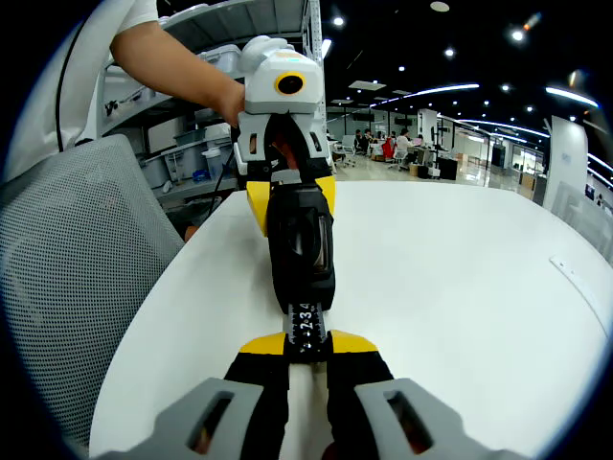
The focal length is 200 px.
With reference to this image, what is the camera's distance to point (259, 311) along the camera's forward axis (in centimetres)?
14.9

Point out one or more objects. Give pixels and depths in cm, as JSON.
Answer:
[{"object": "blade", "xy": [306, 326], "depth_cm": 12.1}]

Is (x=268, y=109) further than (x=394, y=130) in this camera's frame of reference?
No

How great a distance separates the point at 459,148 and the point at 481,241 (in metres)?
6.34

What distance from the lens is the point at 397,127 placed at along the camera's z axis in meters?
5.03

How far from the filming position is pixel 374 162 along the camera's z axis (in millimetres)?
4907

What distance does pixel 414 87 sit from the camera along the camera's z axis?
382.9 cm

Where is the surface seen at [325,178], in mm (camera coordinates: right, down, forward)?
(15, -57, 193)

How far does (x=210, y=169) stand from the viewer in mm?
951

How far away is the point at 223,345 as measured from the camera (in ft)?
0.39

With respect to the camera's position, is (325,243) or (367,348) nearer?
(367,348)

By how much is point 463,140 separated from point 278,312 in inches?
262.68

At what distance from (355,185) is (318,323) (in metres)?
0.41

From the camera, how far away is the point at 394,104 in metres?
4.78

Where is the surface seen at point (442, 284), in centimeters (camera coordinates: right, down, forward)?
(12.6, 4.5, 15.8)

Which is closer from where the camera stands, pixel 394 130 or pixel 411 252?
pixel 411 252

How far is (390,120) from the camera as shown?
498.8 centimetres

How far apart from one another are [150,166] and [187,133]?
0.34 meters
